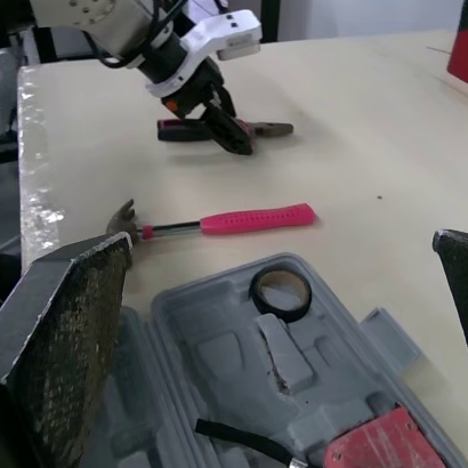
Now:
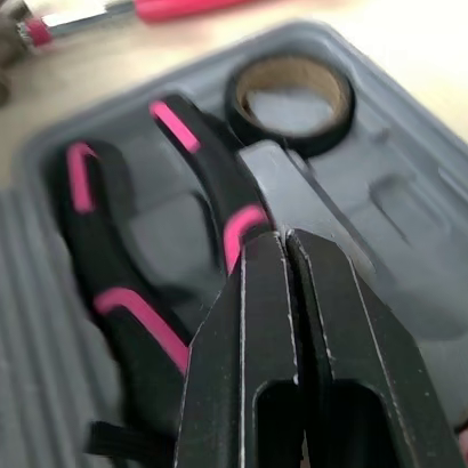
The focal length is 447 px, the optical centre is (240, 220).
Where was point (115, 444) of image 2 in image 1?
[209, 431]
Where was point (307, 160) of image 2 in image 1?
[287, 324]
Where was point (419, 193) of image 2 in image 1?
[334, 344]
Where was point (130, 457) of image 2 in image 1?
[214, 436]
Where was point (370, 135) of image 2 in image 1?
[316, 315]
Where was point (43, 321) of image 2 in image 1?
[175, 381]
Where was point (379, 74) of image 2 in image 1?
[322, 287]
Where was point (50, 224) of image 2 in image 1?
[171, 339]
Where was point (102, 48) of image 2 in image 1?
[183, 246]
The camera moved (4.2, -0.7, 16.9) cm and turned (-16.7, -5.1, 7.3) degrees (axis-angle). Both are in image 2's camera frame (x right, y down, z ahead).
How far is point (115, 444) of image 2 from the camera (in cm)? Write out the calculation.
In image 1: (209, 431)
Lens distortion: small
Corrected for the turn = (209, 431) rotated by (16.7, 5.1, -7.3) degrees = (267, 287)
Shift in y = 287 - 444 = -157 px
Pixels from centre = 287 - 220 = 67 px
Depth = (focal length * move down - pixels from centre * move ahead) / shift = (447 * (-0.7) - 67 * 16.9) / (-157) = (-312.9 - 1132.3) / (-157) = -1445.2 / (-157) = 9.2 cm
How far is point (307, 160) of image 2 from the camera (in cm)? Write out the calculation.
In image 1: (287, 324)
Lens distortion: small
Corrected for the turn = (287, 324) rotated by (16.7, 5.1, -7.3) degrees = (331, 183)
Shift in x = 331 - 307 = 24 px
Pixels from centre = 331 - 240 = 91 px
Depth = (focal length * move right - pixels from centre * move ahead) / shift = (447 * 4.2 - 91 * 16.9) / 24 = (1877.4 - 1537.9) / 24 = 339.5 / 24 = 14.1 cm
